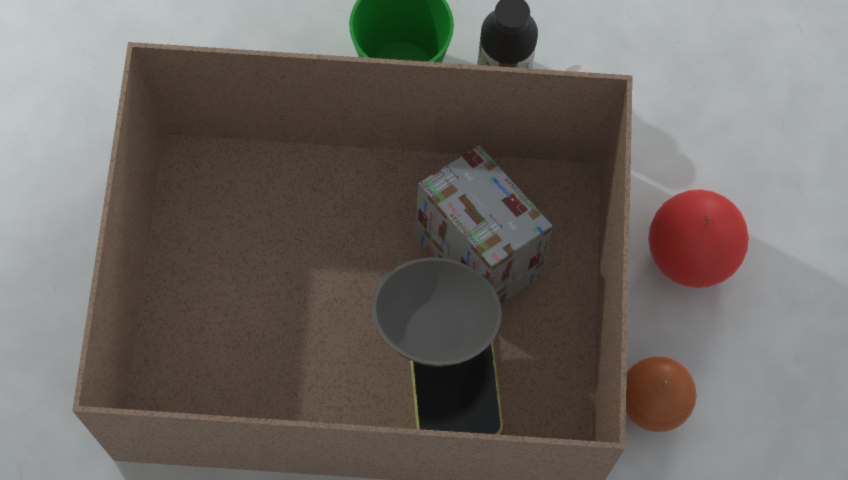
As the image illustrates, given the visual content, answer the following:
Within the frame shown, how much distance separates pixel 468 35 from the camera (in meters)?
1.396

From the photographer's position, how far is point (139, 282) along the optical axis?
1.290m

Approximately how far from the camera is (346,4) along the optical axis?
1.405 m

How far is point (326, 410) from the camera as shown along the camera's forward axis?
4.159 ft

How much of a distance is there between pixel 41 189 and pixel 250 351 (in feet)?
0.793

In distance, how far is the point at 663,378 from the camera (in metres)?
1.225

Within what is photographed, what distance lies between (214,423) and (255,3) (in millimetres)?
465

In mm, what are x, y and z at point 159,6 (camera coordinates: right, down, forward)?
(-245, -216, 1402)

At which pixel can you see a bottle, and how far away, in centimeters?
(508, 36), 128.3 centimeters

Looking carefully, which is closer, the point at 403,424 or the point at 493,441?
the point at 493,441

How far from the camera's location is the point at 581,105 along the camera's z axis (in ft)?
4.076

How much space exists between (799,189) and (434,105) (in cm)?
34.4

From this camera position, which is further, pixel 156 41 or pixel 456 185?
pixel 156 41

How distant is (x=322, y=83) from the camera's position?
1.236 meters

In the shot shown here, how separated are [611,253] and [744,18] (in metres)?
0.321

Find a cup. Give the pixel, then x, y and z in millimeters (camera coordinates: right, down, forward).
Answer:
[402, 29], at (-19, -191, 1371)

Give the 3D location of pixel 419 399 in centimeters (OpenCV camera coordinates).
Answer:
(-0.4, 13.3, 126.4)

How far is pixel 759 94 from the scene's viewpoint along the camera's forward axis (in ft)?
4.526

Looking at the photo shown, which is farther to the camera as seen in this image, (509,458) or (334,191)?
(334,191)
